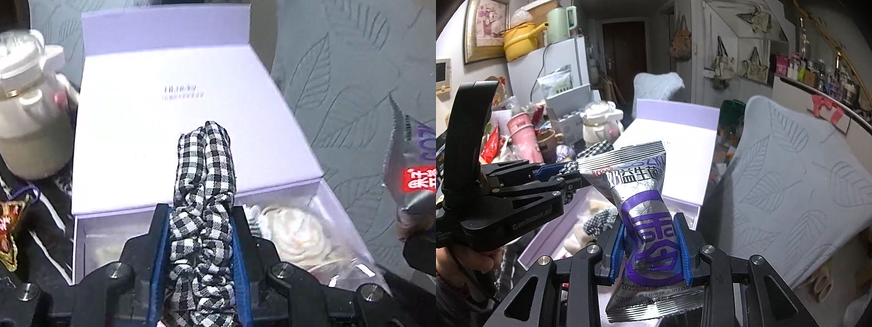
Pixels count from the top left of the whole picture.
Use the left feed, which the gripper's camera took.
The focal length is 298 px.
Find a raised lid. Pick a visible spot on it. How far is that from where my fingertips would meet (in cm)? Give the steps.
Where the fingertips would meet: pixel (195, 213), depth ~ 13.1 cm
Raised lid: pixel (187, 119), depth ~ 29.3 cm
Forward = object depth - fingertip depth = 29.3 - 13.1 = 16.2 cm
Right of the fingertips ~ -0.8 cm
Down from the fingertips ~ -5.1 cm
Total distance = sqrt(forward**2 + right**2 + down**2) = sqrt(16.2**2 + (-0.8)**2 + (-5.1)**2) = 17.0 cm
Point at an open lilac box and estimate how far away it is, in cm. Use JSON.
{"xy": [88, 235], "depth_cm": 23.2}
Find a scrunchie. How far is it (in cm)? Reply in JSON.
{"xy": [205, 220], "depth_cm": 10.5}
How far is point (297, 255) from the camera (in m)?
0.20
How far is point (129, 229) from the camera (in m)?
0.24
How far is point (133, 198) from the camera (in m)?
0.23
